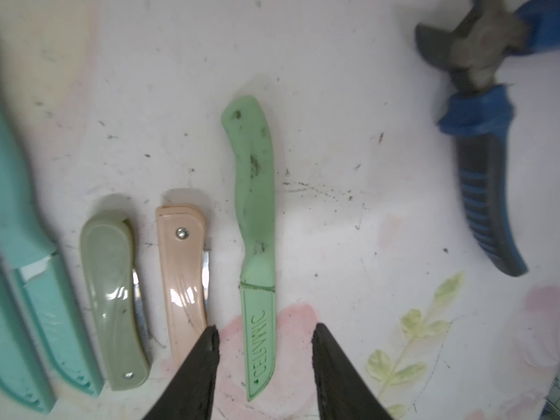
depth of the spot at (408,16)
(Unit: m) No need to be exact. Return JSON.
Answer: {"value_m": 0.10}
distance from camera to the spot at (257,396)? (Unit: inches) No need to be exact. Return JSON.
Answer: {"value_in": 6}
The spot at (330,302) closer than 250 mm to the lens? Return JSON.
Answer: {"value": true}
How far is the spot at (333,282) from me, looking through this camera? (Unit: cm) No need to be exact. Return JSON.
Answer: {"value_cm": 14}
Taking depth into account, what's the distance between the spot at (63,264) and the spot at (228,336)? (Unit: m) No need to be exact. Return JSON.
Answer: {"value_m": 0.09}
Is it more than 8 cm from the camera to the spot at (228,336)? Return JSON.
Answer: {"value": true}
